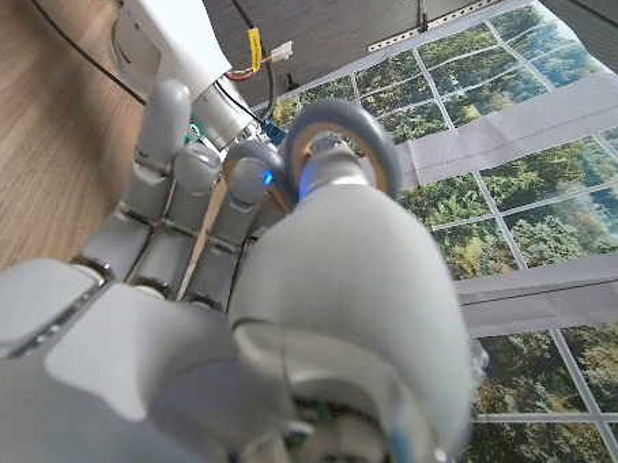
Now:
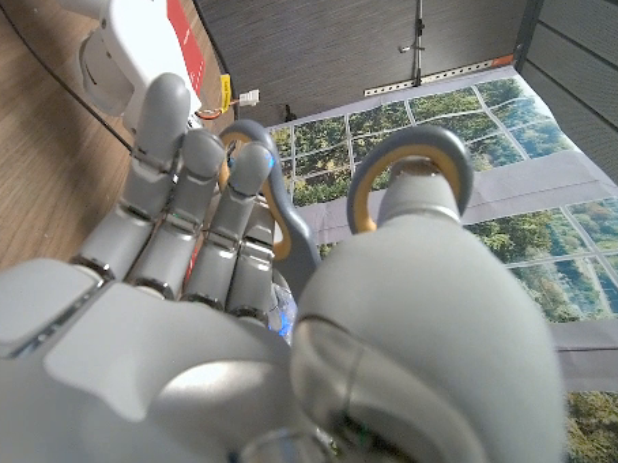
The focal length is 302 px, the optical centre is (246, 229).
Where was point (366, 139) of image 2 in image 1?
[376, 95]
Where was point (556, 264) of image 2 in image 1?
[591, 195]
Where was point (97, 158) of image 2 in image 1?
[117, 143]
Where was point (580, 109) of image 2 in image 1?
[607, 29]
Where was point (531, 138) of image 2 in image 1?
[555, 66]
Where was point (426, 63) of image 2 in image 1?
[432, 6]
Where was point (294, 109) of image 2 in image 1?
[297, 77]
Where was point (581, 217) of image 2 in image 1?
[617, 141]
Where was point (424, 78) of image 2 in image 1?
[430, 23]
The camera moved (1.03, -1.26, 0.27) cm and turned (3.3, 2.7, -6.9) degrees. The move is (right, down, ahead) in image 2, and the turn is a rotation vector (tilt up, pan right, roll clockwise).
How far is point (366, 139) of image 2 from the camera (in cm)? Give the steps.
In image 1: (376, 95)
Lens distortion: small, but non-square pixels can throw off triangulation
Depth by eye ≈ 99.8 cm
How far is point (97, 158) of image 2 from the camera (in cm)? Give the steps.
In image 1: (117, 143)
Lens distortion: small, but non-square pixels can throw off triangulation
Depth by eye ≈ 34.3 cm
